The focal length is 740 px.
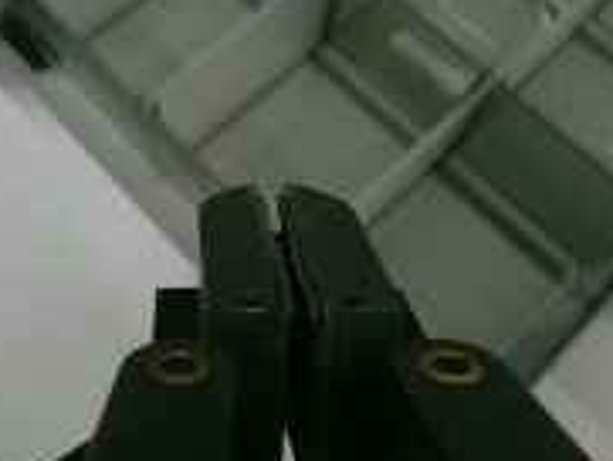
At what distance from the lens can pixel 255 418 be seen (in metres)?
0.078

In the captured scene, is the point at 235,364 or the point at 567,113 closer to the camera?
the point at 235,364

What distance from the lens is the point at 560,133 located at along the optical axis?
17.0 cm

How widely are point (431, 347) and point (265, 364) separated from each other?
0.017 m

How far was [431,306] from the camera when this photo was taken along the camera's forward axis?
195mm

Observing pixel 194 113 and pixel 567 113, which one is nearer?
pixel 194 113

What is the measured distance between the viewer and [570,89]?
0.220m

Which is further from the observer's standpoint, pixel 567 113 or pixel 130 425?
pixel 567 113

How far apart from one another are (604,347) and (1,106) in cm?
17.4

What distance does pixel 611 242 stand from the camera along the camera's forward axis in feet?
0.595

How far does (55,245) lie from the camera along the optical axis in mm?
189

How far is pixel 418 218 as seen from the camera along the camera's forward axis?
0.202 m

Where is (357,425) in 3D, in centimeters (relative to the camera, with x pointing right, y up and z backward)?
(0.5, -2.0, -7.9)

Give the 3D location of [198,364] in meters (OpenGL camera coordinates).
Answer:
(-0.011, -0.013, -0.071)

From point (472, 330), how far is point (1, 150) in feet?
0.442

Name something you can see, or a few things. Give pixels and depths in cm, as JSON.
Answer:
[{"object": "box", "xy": [252, 52], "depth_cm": 18.1}]

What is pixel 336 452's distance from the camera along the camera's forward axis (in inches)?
3.14

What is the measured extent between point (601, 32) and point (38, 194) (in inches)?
6.66
